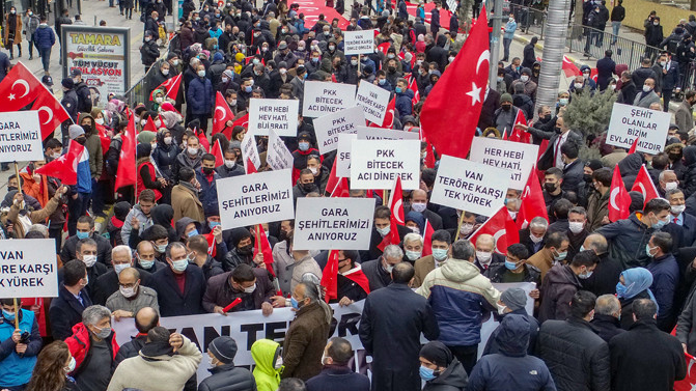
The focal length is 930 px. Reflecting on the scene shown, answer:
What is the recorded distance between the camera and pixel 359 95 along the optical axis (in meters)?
13.6

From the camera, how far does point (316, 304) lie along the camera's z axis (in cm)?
724

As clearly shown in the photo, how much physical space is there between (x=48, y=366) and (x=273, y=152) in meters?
5.28

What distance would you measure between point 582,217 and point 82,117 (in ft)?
22.8

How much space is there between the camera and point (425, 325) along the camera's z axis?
7.13 m

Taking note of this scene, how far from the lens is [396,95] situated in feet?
52.3

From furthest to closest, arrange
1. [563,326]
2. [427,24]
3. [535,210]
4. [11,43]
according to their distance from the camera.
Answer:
[427,24]
[11,43]
[535,210]
[563,326]

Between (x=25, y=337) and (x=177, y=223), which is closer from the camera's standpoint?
(x=25, y=337)

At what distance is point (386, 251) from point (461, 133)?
3.61 meters

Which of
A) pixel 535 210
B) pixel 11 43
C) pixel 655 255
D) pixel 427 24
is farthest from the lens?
pixel 427 24

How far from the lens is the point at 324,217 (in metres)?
8.33

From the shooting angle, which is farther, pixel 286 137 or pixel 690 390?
pixel 286 137

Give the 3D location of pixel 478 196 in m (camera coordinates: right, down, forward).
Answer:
(1.31, 0.01, 9.39)

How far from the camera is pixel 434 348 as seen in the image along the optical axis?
614 centimetres

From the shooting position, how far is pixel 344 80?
18.9 metres

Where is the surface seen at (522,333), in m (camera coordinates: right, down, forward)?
(1.15, 0.91, 6.22)

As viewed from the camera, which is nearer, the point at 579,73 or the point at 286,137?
the point at 286,137

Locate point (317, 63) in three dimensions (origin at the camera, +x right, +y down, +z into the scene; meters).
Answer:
(-0.62, -2.72, 19.18)

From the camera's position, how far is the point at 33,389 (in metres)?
6.14

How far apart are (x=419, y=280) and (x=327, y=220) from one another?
992mm

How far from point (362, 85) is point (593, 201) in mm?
4385

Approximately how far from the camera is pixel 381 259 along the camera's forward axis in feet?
26.7

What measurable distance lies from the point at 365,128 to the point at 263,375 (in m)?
5.37
